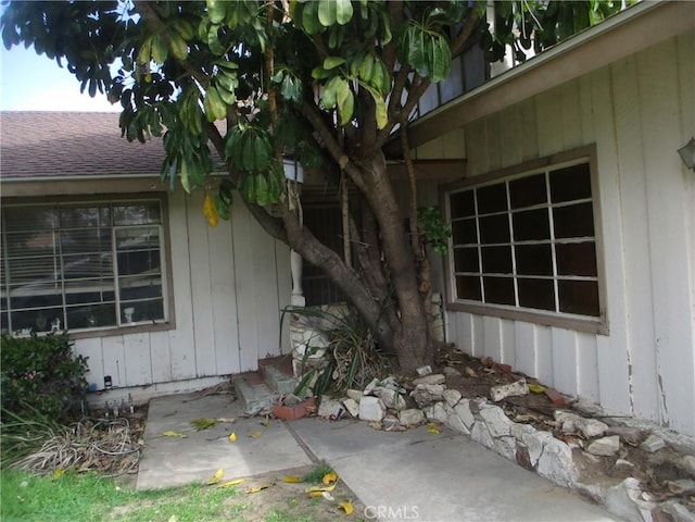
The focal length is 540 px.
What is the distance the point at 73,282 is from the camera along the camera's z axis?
6.12m

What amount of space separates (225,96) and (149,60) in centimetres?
60

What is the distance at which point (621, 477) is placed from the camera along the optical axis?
10.6 feet

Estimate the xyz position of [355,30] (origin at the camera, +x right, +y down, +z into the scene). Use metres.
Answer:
(0.06, -1.64, 3.83)

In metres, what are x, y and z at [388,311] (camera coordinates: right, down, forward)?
(0.41, 0.51, 5.40)

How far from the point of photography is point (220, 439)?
15.6 ft

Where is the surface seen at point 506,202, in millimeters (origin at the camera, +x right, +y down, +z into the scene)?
(1554, -567, 5242)

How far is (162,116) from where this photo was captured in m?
4.12

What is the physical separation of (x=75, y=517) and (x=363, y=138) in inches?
136

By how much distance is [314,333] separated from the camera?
5.61 meters

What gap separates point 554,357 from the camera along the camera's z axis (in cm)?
462

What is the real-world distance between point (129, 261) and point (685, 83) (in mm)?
5653

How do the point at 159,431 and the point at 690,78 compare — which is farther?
the point at 159,431

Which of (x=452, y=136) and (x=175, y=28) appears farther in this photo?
(x=452, y=136)

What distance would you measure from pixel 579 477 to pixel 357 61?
3009mm

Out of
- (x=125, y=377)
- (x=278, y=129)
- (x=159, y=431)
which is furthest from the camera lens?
(x=125, y=377)

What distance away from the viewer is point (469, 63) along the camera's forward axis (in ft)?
18.5

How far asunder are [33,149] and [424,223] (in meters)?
4.83

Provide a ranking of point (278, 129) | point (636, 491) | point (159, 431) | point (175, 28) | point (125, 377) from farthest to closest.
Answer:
point (125, 377) → point (159, 431) → point (278, 129) → point (175, 28) → point (636, 491)

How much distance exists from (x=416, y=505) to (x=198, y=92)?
10.2ft

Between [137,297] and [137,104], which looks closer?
[137,104]

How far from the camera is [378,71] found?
363 cm

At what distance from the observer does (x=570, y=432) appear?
378cm
